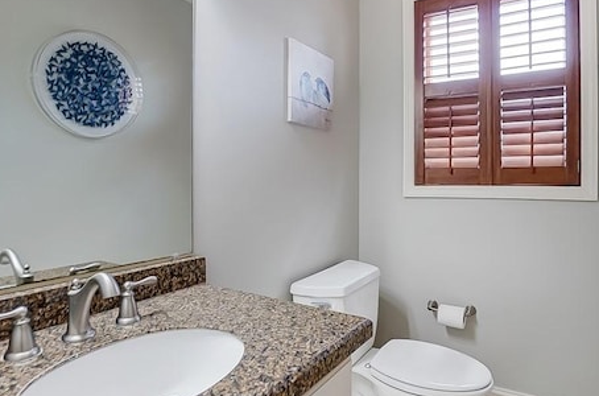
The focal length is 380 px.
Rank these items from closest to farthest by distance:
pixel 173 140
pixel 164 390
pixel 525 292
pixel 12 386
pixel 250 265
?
pixel 12 386, pixel 164 390, pixel 173 140, pixel 250 265, pixel 525 292

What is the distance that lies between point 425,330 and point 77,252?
175 cm

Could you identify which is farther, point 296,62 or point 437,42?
point 437,42

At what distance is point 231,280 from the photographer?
1.41 metres

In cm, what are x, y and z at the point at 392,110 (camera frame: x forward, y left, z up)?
(215, -54, 51)

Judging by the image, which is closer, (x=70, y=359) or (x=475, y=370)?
(x=70, y=359)

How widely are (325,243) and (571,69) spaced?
4.69 ft

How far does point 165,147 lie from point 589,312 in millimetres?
1924

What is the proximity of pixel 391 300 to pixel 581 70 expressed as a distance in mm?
1501

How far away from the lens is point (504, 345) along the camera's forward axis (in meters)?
1.83

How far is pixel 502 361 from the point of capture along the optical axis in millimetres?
1842

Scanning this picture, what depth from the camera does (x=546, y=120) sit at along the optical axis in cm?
172

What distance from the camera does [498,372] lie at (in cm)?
185

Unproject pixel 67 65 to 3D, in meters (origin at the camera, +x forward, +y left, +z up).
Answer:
(1.01, 0.58, 0.34)

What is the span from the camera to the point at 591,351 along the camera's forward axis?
5.36 feet

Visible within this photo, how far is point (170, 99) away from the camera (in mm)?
1225

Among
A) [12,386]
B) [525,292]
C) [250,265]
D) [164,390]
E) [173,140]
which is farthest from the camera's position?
[525,292]

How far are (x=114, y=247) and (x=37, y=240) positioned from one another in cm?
19

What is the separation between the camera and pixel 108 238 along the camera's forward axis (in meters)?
1.10

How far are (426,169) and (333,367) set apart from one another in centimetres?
151

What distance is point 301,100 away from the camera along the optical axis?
5.67 ft

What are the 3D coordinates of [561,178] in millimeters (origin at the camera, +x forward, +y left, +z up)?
(1683, -1233, 90)
